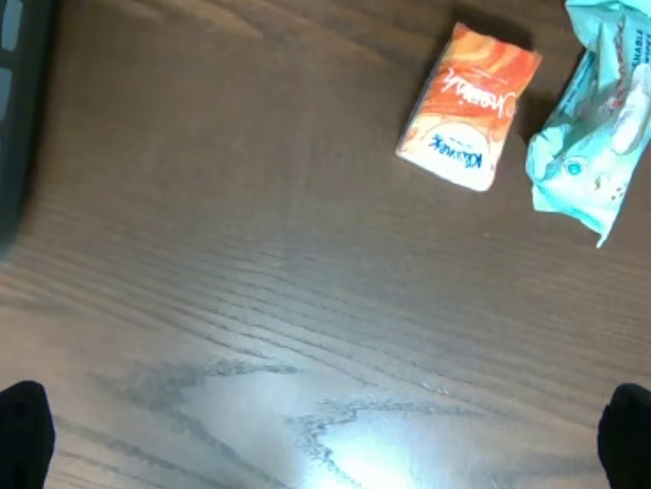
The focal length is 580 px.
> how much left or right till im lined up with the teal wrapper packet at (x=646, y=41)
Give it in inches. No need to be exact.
6 inches right
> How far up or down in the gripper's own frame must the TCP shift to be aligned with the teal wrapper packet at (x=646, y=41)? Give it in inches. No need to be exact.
1 inch up
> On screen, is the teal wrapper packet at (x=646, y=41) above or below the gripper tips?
above
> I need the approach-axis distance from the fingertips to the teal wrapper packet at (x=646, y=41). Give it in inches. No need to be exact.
~8 inches
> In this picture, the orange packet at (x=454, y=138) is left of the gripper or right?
right
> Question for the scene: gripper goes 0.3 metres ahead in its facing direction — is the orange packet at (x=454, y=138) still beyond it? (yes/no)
no
